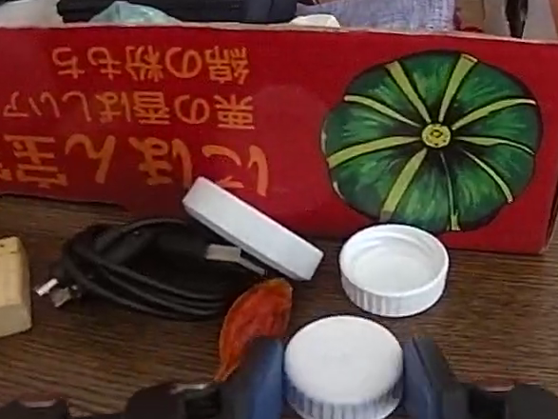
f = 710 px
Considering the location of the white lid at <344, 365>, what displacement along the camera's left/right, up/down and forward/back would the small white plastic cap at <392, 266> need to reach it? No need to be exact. Left: 1 cm / down: 1 cm / back: 7 cm
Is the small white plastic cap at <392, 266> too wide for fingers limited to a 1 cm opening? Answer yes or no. Yes
